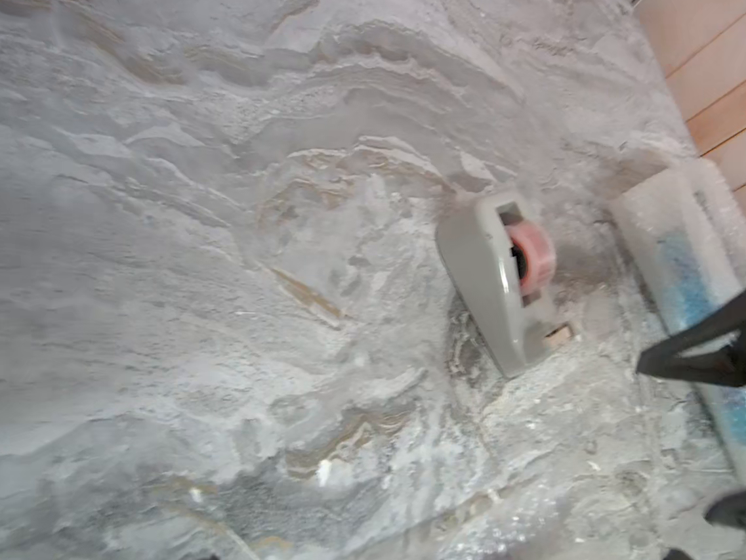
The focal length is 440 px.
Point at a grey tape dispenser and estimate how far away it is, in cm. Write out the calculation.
Location: (497, 287)
Opposite edges: (469, 198), (549, 351)
Apparent size = sqrt((549 - 469)**2 + (351 - 198)**2) = 173 px
True size ~ 11.1 cm
Distance from the camera = focal length * true size / apparent size = 440 * 11.1 / 173 = 28.2 cm
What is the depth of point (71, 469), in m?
0.189
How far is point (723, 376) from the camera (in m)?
0.231
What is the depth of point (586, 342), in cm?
37.9
